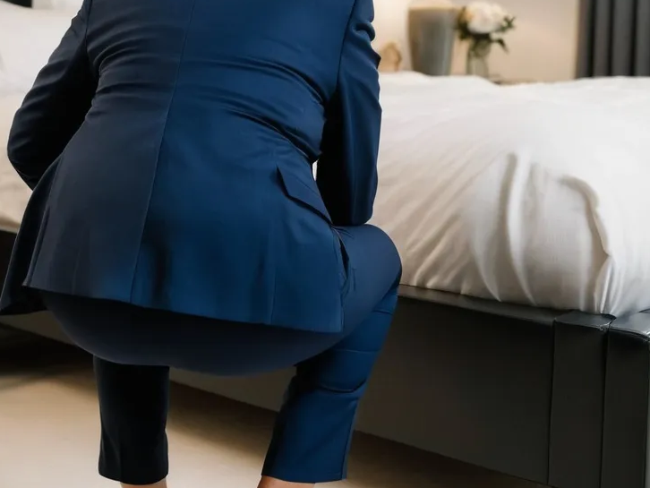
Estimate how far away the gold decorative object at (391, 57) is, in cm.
469.9
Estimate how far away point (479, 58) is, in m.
4.844
